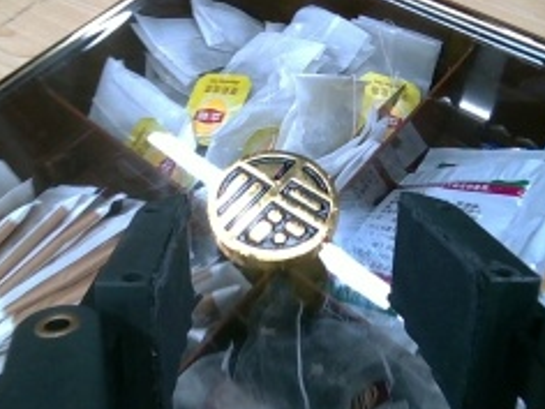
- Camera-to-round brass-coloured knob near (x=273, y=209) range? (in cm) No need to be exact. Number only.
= 14
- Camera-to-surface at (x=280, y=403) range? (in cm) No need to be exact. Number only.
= 13
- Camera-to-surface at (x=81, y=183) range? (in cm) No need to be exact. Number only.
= 20
